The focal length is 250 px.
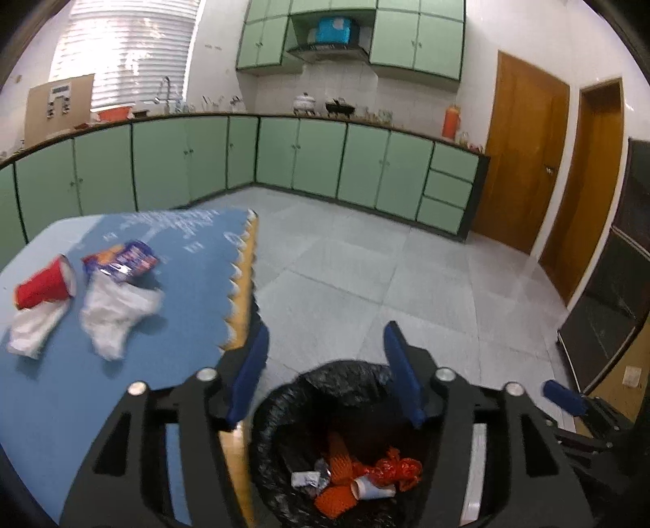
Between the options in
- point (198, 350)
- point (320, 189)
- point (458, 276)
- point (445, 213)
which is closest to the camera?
point (198, 350)

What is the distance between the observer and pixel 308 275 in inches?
47.92

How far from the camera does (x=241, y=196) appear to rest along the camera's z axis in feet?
7.198

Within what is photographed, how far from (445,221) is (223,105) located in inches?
102.43

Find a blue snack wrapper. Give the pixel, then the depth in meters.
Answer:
(122, 260), 0.216 meters

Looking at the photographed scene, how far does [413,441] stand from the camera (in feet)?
1.290

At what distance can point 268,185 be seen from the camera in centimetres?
248.2

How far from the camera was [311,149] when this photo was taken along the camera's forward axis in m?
2.117

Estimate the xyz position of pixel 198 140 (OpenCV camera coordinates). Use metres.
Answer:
(-1.032, -1.016, 1.614)

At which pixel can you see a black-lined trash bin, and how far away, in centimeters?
(284,410), 33.2 centimeters

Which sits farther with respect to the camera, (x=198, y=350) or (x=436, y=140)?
(x=436, y=140)

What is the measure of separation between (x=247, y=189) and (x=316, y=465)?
2.503 meters

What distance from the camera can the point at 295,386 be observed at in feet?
1.204

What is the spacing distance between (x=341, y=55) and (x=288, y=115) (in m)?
0.851

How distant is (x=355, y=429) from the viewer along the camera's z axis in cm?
41.4

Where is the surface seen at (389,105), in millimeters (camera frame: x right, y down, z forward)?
(628, -1649, 2100)

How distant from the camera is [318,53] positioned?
1796 millimetres

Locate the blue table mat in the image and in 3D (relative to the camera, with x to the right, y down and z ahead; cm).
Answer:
(183,284), at (-15.6, 1.8, 23.8)

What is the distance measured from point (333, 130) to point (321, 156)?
0.277 meters

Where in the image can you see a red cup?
[42, 286]

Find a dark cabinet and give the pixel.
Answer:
(609, 293)
